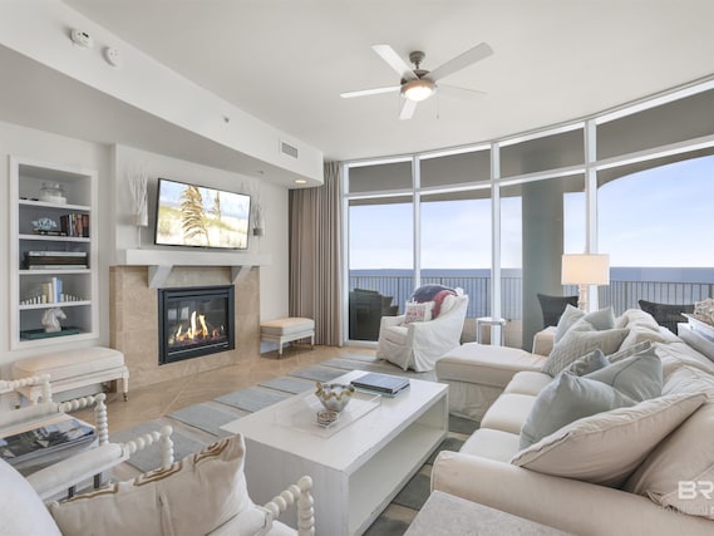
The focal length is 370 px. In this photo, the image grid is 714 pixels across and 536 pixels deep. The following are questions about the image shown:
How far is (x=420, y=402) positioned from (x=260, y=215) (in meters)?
3.47

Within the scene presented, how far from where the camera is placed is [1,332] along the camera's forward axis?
114 inches

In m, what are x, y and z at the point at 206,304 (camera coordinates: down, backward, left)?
(0.43, -4.39, 1.77)

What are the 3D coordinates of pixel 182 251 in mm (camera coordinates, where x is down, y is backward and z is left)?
(-168, -3862, 1800)

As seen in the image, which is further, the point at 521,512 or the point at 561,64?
the point at 561,64

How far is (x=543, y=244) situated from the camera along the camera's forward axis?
14.6 feet

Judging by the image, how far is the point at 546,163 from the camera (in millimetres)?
4336

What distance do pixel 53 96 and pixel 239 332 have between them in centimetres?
296

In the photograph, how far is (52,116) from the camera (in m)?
2.80

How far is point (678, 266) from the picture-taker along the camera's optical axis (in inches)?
137

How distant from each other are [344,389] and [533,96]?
3127 millimetres

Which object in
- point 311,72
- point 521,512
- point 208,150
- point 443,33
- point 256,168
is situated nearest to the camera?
point 521,512

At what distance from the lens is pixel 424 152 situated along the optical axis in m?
5.11

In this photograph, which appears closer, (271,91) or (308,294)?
(271,91)

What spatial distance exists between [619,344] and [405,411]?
46.7 inches

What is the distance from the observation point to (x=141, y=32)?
96.5 inches

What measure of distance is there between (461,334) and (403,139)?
2.54 m

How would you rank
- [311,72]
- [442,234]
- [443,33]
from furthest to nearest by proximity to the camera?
[442,234] → [311,72] → [443,33]

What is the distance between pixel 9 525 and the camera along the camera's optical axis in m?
0.54

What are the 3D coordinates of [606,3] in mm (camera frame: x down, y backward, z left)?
(-1586, -2218, -1496)

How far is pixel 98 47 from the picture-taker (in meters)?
2.39

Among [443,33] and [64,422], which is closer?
[64,422]

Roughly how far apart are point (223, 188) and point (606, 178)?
4307 millimetres
